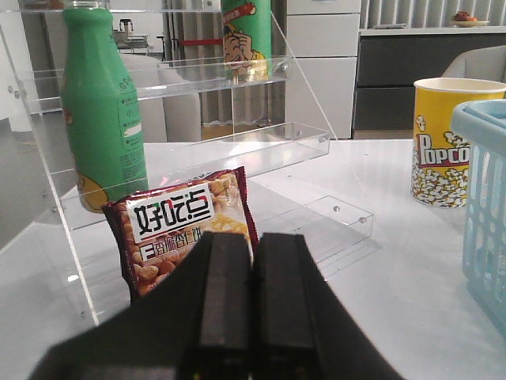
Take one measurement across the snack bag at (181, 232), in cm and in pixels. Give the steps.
Real size ≈ 13.2 cm
Edges: (120, 250), (250, 212)
Size in pixels = √((250 − 120)² + (250 − 212)²) = 135 px
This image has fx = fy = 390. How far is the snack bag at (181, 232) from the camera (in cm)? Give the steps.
Depth = focal length × real size ÷ size in pixels = 390 × 13.2 ÷ 135 = 38.1 cm
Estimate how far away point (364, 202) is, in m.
0.612
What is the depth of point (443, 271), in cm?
43.9
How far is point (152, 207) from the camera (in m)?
0.340
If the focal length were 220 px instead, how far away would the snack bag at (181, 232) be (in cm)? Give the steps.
Depth = focal length × real size ÷ size in pixels = 220 × 13.2 ÷ 135 = 21.5 cm
